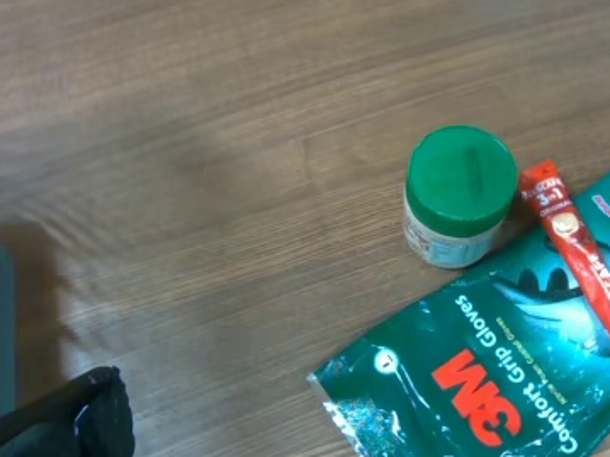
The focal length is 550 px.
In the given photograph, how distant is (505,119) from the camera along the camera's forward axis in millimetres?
420

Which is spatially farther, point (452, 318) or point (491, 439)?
point (452, 318)

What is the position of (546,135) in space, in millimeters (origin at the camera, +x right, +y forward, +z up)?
(190, 409, 74)

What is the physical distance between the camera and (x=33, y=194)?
17.84 inches

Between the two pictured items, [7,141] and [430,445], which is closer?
[430,445]

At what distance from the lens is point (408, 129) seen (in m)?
0.43

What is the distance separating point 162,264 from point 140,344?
5.6 cm

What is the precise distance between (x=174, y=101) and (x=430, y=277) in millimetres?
257

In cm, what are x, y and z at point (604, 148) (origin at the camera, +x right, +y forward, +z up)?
(23.3, 39.8, 6.2)

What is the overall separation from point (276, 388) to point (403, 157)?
191 millimetres

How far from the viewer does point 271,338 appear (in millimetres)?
378

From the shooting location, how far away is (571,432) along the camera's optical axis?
31.0cm

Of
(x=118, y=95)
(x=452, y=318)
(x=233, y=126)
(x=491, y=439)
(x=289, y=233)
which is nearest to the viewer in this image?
(x=491, y=439)

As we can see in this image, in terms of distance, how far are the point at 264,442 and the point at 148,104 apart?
28.3cm

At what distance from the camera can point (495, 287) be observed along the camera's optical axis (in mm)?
354

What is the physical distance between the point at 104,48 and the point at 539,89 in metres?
0.38

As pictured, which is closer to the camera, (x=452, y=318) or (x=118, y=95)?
(x=452, y=318)

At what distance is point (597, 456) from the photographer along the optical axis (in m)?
0.32

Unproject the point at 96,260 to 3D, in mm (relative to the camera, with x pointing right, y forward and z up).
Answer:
(-146, 422, -22)

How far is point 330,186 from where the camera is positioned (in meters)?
0.42

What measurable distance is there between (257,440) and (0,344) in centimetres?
16.8

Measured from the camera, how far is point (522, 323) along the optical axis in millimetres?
341

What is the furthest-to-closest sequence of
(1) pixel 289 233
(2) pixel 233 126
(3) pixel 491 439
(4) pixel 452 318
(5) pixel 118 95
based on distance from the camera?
(5) pixel 118 95
(2) pixel 233 126
(1) pixel 289 233
(4) pixel 452 318
(3) pixel 491 439
